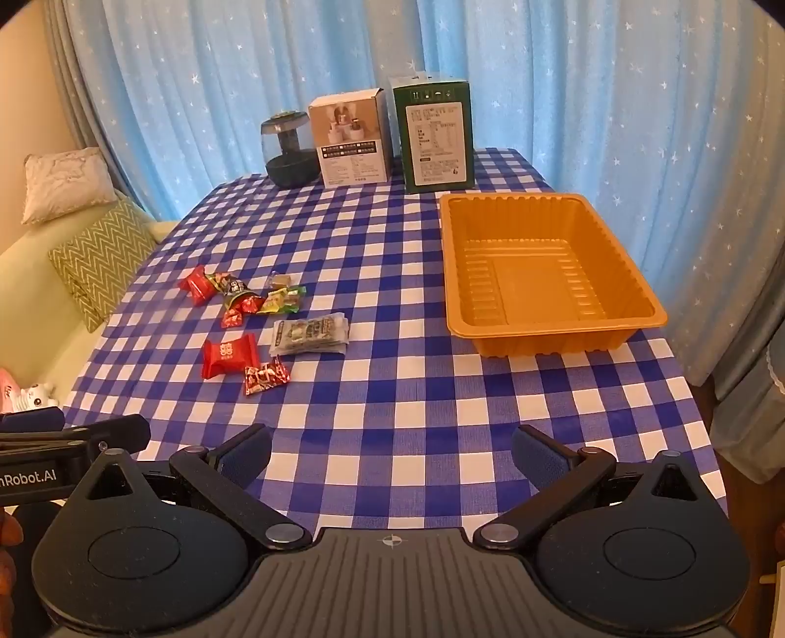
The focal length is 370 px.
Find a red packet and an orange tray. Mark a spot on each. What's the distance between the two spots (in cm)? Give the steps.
Red packet: pixel (228, 357), depth ≈ 37.6 cm
Orange tray: pixel (548, 339), depth ≈ 32.4 cm
Gap across the image ≈ 32.7 cm
Depth gap = 37.6 - 32.4 = 5.2 cm
Total distance = sqrt(gap across the image^2 + depth gap^2) = sqrt(32.7^2 + 5.2^2) = 33.1 cm
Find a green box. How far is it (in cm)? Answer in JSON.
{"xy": [436, 136], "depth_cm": 55.5}
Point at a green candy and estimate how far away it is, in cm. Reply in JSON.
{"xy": [283, 300], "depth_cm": 45.0}
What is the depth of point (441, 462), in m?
0.29
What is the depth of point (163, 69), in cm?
83.0
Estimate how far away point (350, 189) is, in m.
0.69
